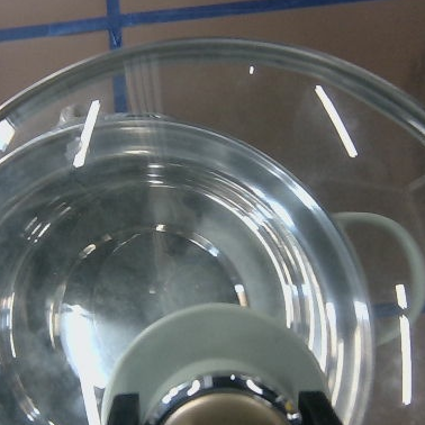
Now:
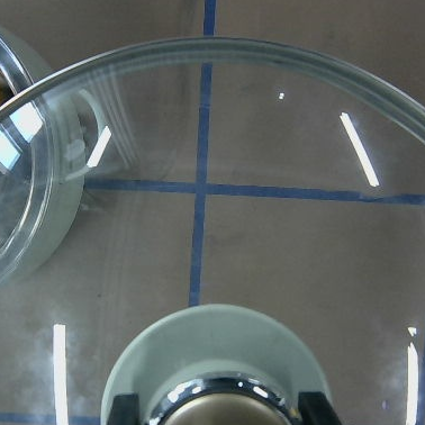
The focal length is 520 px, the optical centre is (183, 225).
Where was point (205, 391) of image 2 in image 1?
moved
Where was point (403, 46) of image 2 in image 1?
out of view
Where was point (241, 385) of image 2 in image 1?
moved
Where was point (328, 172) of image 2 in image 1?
out of view
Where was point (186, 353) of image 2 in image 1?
moved
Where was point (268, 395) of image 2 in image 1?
moved
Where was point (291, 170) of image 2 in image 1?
out of view
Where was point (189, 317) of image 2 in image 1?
moved
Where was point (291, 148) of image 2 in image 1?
out of view
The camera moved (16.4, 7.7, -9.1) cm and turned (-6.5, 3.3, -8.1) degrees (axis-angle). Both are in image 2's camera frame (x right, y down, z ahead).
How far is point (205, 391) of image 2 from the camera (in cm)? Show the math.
Same point in image 1: it moved, so can't triangulate
Estimated depth ≈ 13.2 cm
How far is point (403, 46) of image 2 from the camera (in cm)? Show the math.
Same point in image 1: out of view, so can't triangulate
Estimated depth ≈ 48.2 cm
